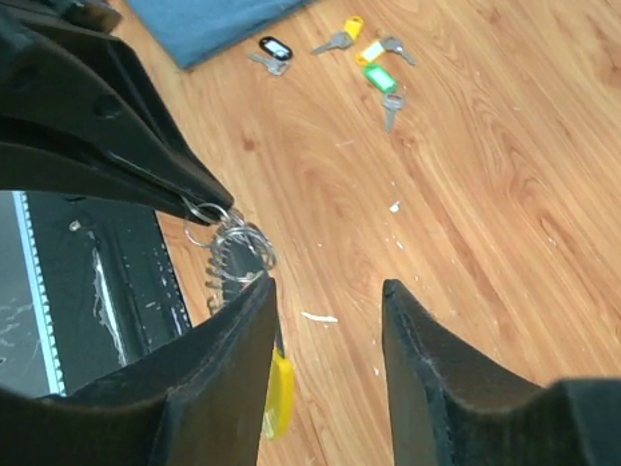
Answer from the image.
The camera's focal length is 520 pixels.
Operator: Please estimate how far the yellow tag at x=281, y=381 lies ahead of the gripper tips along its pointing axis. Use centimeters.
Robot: Roughly 0.6 centimeters ahead of the tips.
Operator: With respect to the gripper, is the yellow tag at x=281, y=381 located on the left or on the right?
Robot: The answer is left.
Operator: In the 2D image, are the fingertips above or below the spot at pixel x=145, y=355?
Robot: In the 2D image, the fingertips are above the spot at pixel x=145, y=355.
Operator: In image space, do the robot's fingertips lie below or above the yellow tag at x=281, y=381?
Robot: In the 2D image, the robot's fingertips are above the yellow tag at x=281, y=381.
